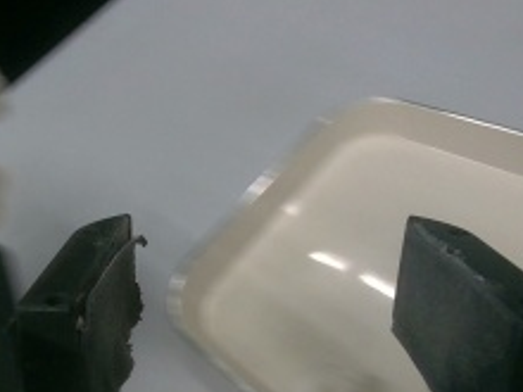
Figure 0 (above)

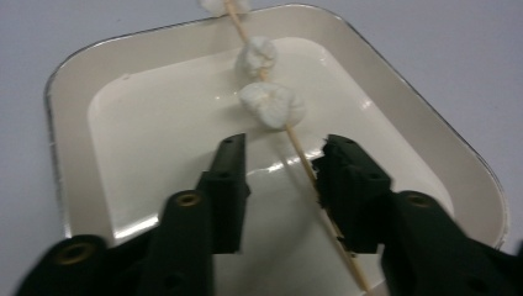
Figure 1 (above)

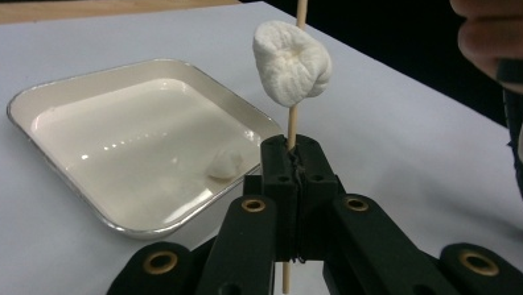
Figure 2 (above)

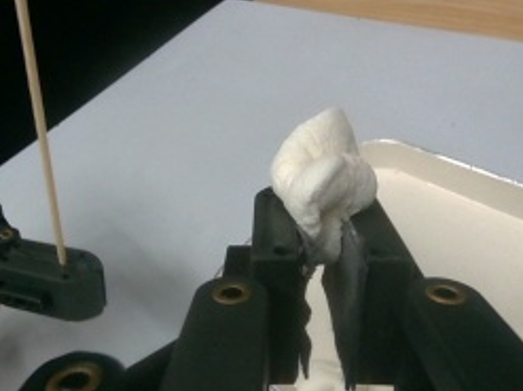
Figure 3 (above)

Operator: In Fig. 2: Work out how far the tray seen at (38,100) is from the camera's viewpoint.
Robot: Roughly 200mm.
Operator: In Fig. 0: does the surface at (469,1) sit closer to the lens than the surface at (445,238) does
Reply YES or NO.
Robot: NO.
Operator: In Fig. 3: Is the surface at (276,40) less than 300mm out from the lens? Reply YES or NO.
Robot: NO.
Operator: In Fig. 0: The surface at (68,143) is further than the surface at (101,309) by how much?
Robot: Roughly 287mm.
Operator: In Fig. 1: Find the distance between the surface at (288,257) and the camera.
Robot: Roughly 99mm.
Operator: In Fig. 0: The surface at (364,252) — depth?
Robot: Roughly 226mm.
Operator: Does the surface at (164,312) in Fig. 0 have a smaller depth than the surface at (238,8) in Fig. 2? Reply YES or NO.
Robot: YES.
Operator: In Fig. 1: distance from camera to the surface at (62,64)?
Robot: Roughly 114mm.
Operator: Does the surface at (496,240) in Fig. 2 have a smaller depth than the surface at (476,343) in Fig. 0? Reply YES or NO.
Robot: NO.
